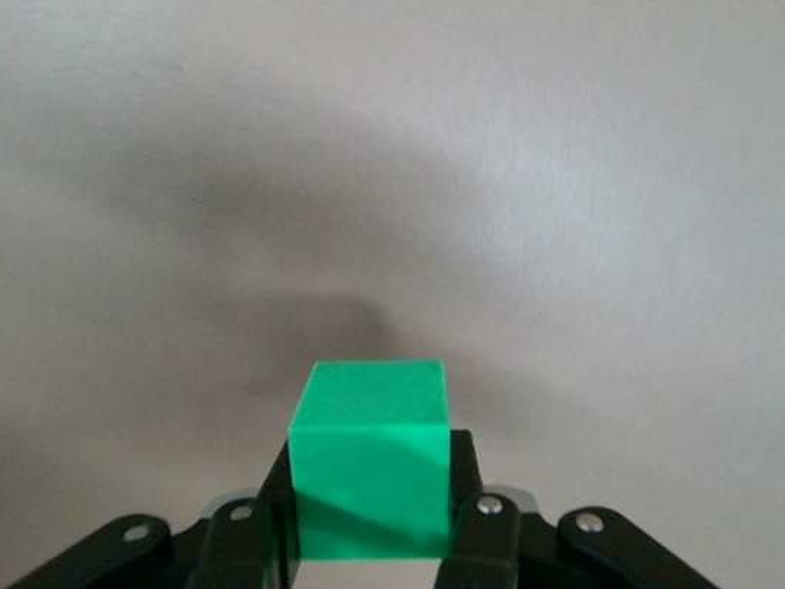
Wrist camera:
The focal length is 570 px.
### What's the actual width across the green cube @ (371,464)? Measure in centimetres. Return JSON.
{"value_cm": 3.5}

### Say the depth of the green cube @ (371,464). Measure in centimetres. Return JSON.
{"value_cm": 12.0}

